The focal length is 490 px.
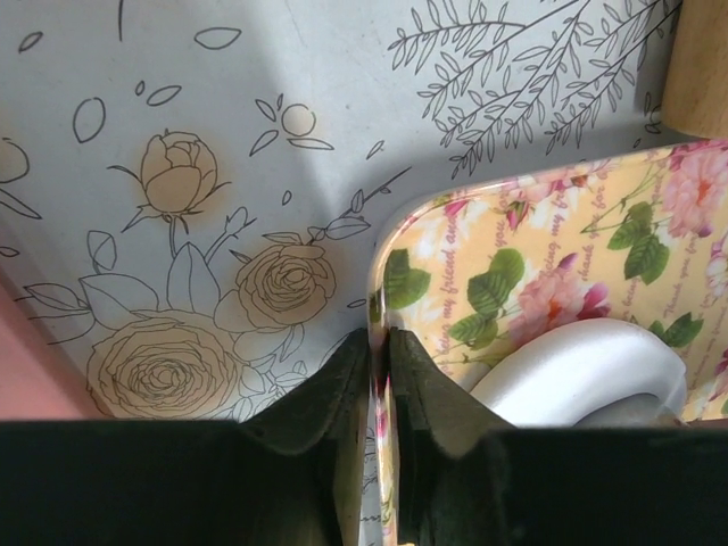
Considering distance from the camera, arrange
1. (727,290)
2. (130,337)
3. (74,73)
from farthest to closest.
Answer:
(727,290) > (130,337) > (74,73)

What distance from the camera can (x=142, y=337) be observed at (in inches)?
5.01

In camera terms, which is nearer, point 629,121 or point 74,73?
point 74,73

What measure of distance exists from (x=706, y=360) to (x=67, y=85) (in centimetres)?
26.0

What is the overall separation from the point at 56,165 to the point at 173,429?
9.1 cm

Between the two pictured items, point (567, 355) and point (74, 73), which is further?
point (567, 355)

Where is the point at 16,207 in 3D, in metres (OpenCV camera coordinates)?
(-0.072, -0.014, 0.104)

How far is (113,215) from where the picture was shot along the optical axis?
0.362 feet

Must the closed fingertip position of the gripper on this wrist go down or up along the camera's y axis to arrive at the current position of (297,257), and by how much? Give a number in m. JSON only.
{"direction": "up", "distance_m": 0.024}

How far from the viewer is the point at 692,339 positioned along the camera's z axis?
0.20 meters

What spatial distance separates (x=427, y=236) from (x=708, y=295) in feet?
0.45

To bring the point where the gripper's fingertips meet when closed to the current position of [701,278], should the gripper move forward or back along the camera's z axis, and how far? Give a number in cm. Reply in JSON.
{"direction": "forward", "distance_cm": 3.6}

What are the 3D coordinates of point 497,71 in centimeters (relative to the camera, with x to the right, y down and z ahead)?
(3.4, -5.1, 12.2)

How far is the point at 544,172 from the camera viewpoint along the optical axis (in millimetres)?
123

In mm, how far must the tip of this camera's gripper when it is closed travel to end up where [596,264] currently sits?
79

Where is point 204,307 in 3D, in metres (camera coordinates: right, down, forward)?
(-0.041, 0.009, 0.129)

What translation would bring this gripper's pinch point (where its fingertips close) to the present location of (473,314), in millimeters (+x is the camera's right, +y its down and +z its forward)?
(31, -7, 6)

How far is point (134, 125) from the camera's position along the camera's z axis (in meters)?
0.10

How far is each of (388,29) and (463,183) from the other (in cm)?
4.5

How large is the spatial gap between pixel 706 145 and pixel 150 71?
0.15 metres

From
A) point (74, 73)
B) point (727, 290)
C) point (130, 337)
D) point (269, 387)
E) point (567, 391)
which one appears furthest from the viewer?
point (727, 290)

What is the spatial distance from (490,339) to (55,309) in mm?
125

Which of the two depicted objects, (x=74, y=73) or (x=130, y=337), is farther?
(x=130, y=337)

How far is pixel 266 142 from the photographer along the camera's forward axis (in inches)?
4.46

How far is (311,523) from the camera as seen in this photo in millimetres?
60

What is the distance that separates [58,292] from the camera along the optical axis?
0.12 meters

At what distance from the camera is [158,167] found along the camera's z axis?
0.357ft
